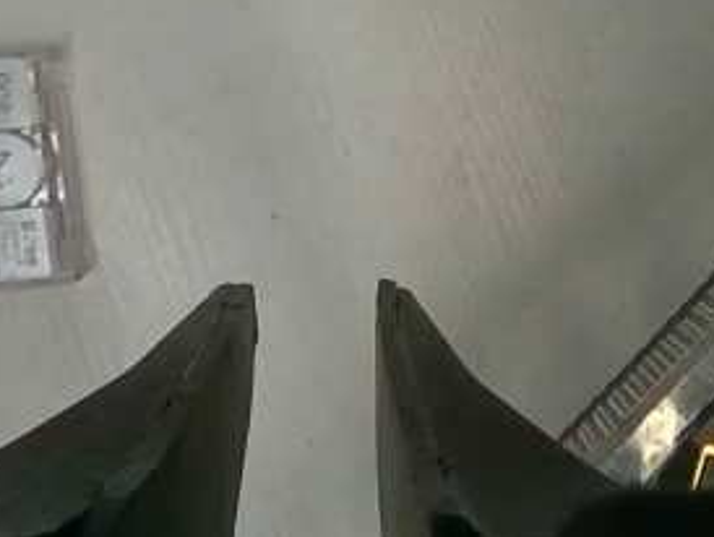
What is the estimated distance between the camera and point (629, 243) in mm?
287

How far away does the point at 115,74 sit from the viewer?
0.279 metres

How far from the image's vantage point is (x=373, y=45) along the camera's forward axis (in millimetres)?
278

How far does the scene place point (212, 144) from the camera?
283 millimetres

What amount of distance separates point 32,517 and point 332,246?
22.2 cm

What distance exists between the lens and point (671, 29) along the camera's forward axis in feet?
0.908

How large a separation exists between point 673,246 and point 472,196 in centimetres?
5.8

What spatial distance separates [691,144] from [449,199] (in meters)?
0.069

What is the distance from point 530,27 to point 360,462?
0.432 ft

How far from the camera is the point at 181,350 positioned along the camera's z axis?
0.375 ft

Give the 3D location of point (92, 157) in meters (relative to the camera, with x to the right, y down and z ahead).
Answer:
(-0.074, -0.031, 0.283)

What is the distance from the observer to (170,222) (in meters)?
0.286

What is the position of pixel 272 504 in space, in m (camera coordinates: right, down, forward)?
(-0.024, 0.067, 0.300)

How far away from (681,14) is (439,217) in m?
0.087

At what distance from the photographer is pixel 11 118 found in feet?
0.897

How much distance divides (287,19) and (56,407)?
0.129 m

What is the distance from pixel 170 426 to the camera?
0.305 feet

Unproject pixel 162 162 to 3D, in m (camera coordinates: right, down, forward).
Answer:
(-0.054, -0.030, 0.283)
